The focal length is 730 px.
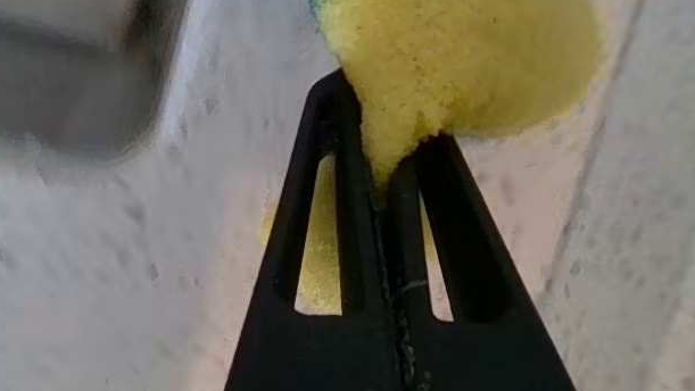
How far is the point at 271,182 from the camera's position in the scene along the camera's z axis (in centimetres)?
17.4

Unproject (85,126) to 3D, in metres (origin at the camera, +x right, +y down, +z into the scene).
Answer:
(-0.061, -0.016, 0.165)

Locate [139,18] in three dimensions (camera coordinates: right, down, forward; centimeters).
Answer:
(-5.0, -4.2, 17.0)

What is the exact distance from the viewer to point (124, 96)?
16.8 cm

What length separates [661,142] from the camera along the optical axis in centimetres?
17.2

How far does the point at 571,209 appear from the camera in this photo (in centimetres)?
18.3

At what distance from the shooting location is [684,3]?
6.60 inches

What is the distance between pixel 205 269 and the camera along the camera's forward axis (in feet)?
0.572

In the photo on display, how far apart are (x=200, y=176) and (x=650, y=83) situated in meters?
0.106

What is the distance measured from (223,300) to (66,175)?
0.155ft

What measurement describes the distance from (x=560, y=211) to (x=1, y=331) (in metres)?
0.135

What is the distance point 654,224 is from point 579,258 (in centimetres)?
1.9

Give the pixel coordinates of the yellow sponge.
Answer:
(455, 11)

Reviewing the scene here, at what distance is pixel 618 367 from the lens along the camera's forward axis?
18.4cm

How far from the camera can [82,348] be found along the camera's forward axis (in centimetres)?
16.9
